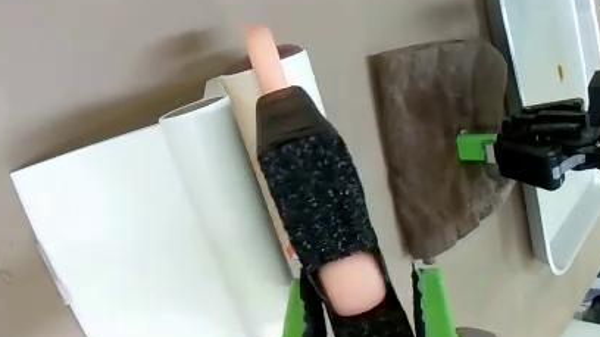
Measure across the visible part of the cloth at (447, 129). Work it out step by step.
Actual size ≈ 16.0 cm
Endpoints: (435, 44), (463, 236)
Size in the image = √((463 − 435)² + (236 − 44)²) = 194 px
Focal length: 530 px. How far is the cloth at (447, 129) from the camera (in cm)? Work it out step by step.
Depth = focal length × actual size / size in the image = 530 × 16.0 / 194 = 43.7 cm
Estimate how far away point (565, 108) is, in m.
0.373
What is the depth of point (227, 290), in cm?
19.7
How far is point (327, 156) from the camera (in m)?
0.116
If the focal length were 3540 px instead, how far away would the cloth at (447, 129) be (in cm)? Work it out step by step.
Depth = focal length × actual size / size in the image = 3540 × 16.0 / 194 = 292.0 cm
